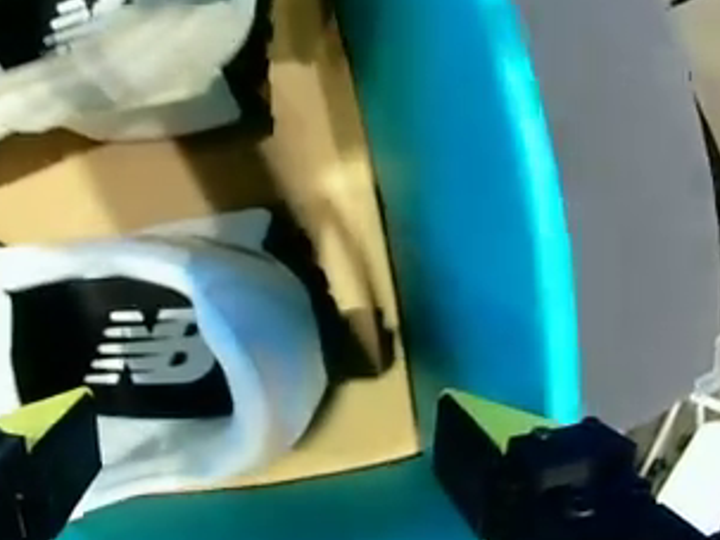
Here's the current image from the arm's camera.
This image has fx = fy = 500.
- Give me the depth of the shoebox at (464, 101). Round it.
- 0.12 metres, roughly.
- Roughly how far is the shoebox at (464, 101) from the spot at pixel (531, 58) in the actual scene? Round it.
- Close to 0.16 metres.
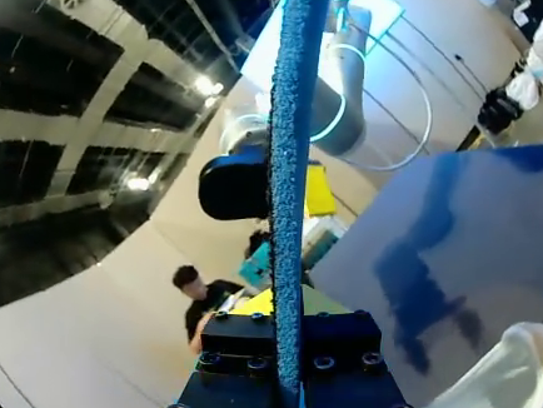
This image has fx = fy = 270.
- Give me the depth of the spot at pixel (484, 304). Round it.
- 0.24 metres, roughly.
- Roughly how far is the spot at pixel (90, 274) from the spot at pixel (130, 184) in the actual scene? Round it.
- Close to 4.12 metres.
